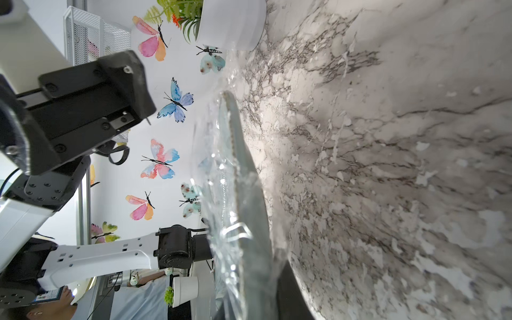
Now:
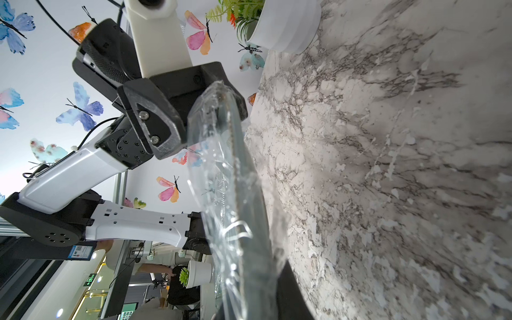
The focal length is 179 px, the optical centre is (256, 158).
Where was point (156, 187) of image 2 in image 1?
[127, 206]
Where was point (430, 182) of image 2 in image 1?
[366, 160]
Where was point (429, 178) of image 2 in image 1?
[365, 156]
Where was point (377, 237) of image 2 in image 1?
[330, 222]
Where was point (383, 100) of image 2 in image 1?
[322, 86]
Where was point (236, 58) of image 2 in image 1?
[196, 62]
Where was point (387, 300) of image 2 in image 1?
[343, 283]
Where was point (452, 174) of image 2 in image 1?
[382, 149]
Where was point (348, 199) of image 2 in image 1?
[304, 188]
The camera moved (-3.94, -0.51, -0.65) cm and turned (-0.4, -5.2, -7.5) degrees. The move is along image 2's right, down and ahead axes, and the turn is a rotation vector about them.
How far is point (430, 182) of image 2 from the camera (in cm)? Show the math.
Match in image 1: (366, 160)
Lens distortion: small
Corrected for the turn = (366, 160) rotated by (0.4, 5.2, 7.5) degrees = (388, 175)
Disparity in x = 388 - 430 = -42 px
Pixels from centre = 388 - 256 = 132 px
Depth = (focal length * move right - pixels from centre * move ahead) / disparity = (179 * (-3.94) - 132 * (-0.65)) / (-42) = (-705.26 - (-85.8)) / (-42) = -619.46 / (-42) = 14.7 cm
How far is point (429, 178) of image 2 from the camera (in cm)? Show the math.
Match in image 1: (365, 156)
Lens distortion: small
Corrected for the turn = (365, 156) rotated by (0.4, 5.2, 7.5) degrees = (388, 171)
Disparity in x = 388 - 429 = -41 px
Pixels from centre = 388 - 256 = 132 px
Depth = (focal length * move right - pixels from centre * move ahead) / disparity = (179 * (-3.94) - 132 * (-0.65)) / (-41) = (-705.26 - (-85.8)) / (-41) = -619.46 / (-41) = 15.1 cm
